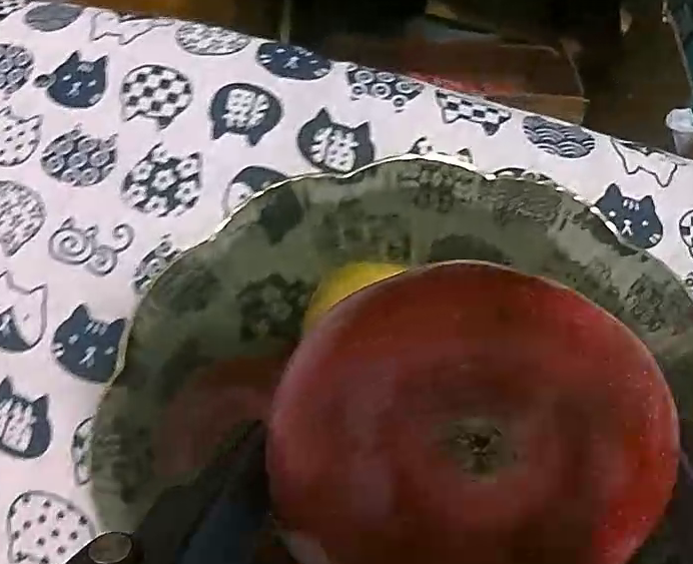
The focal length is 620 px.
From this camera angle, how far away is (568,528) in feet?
0.25

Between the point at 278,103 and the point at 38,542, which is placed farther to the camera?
the point at 278,103

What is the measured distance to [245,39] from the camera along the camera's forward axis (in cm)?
31.0

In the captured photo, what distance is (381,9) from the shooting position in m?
0.70

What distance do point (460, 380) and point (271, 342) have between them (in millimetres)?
198

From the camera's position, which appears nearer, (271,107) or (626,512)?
(626,512)

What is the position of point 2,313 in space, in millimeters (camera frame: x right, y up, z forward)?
(-168, -16, 265)

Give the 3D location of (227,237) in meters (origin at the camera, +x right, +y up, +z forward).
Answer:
(-0.053, 0.019, 0.272)

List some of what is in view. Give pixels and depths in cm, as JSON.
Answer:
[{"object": "big glossy red apple", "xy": [472, 455], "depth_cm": 7.9}]

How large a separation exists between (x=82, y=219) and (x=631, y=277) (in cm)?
25.8

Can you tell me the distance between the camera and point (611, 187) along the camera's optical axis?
296 mm

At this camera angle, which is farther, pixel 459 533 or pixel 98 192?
pixel 98 192

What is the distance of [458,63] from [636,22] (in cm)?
22.3

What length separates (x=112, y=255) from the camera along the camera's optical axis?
281 mm

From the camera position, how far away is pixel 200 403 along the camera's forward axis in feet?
0.66

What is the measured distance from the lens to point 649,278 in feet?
0.77

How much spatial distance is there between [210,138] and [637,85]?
426mm

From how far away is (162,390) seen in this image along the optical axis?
0.23 m
